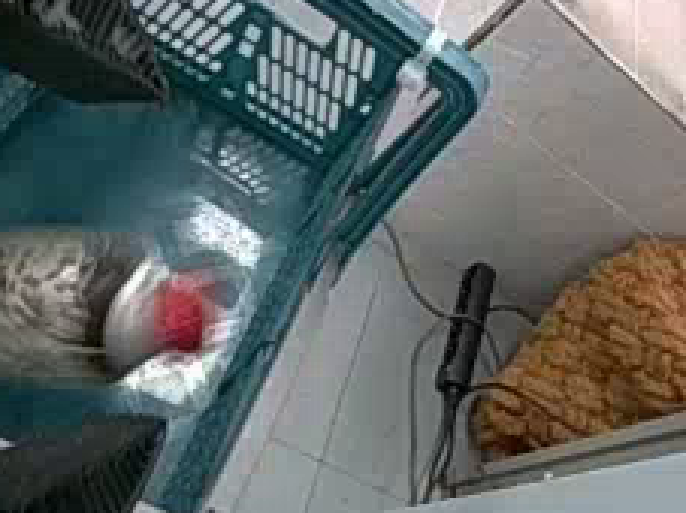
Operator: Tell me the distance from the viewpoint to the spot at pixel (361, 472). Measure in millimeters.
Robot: 1021 mm, roughly.
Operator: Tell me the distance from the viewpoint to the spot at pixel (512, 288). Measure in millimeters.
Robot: 1266 mm, roughly.
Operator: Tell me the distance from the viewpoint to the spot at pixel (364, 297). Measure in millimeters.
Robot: 1156 mm, roughly.
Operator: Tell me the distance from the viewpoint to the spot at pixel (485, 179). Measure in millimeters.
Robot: 1080 mm, roughly.
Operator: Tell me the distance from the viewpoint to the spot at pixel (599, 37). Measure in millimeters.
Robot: 850 mm, roughly.
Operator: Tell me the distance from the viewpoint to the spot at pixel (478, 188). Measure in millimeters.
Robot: 1099 mm, roughly.
